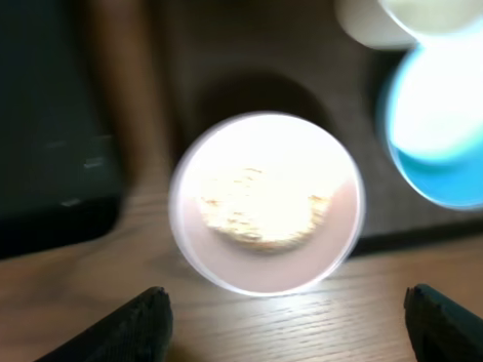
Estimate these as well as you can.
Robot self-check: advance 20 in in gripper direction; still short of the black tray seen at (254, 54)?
no
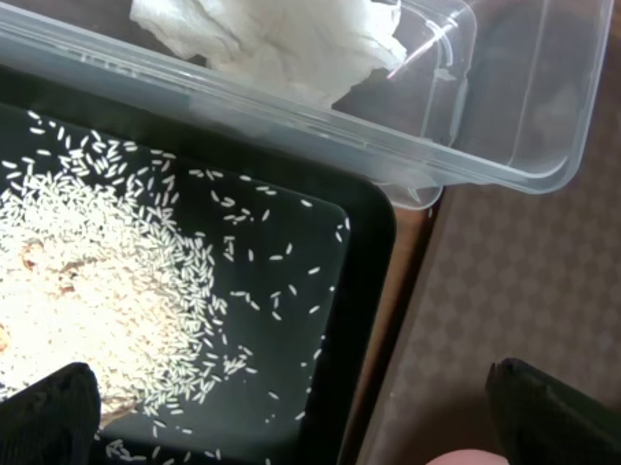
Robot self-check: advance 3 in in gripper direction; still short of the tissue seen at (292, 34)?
yes
